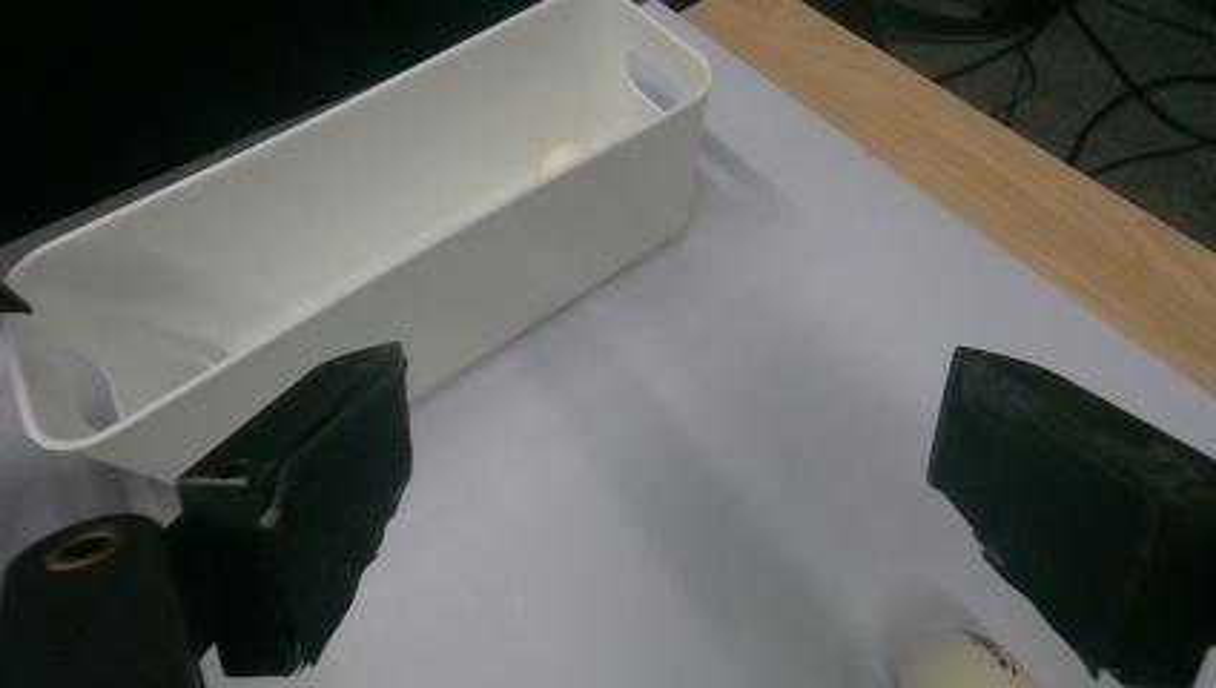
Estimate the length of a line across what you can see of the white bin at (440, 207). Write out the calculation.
True span ~ 12.4 cm
Edges: (306, 124), (433, 385)
Span in the image = sqrt((433 - 306)**2 + (385 - 124)**2) = 290 px
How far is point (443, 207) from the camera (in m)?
0.337
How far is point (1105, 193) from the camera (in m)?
0.356
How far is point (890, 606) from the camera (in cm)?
23.9
